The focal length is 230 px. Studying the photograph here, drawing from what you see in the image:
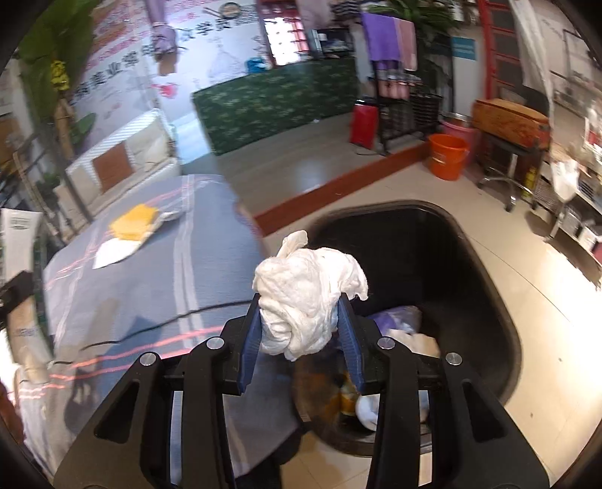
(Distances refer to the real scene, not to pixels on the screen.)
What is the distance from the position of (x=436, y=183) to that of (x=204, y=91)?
2.095 meters

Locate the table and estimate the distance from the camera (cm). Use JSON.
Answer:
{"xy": [150, 293], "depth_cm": 20.3}

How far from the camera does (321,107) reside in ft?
7.374

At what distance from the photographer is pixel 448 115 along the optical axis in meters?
1.367

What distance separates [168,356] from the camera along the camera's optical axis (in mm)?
150

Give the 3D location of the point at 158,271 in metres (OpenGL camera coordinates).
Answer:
(-0.167, -0.032, -0.229)

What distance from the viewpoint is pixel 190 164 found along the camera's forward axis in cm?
223.1

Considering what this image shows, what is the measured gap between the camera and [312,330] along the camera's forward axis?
10.5 cm

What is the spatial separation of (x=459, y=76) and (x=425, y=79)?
0.357m

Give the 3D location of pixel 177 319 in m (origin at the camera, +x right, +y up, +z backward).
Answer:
(-0.109, -0.066, -0.175)

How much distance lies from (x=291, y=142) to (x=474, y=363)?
6.707 ft

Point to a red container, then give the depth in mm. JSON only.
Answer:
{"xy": [363, 124], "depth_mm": 1447}

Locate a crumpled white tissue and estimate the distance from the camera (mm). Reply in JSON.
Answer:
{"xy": [304, 286], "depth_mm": 108}

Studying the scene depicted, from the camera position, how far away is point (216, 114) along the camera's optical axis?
6.084ft

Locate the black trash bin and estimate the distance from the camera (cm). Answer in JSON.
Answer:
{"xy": [470, 263], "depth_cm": 20.4}

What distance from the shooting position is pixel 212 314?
0.590 feet

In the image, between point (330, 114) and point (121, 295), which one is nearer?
point (121, 295)

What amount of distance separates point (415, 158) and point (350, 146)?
0.495 m

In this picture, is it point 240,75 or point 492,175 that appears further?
point 240,75

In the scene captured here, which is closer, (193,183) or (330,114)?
(193,183)

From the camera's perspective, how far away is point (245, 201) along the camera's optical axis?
4.288 ft

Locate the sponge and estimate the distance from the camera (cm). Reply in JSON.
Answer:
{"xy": [133, 222], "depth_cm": 33.2}

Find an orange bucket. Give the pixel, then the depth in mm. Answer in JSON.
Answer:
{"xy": [447, 156], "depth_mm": 1195}
